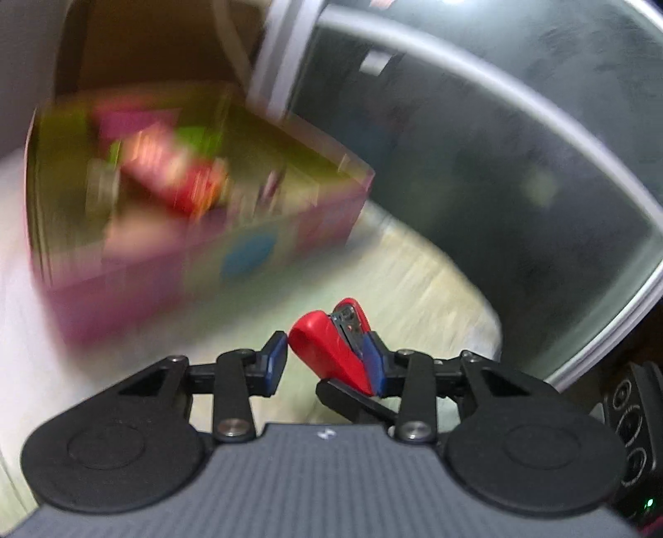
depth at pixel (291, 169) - 0.385 metres
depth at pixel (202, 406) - 0.168 metres
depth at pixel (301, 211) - 0.247 metres
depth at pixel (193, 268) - 0.190 metres
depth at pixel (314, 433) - 0.061 metres
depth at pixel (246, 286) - 0.254 metres
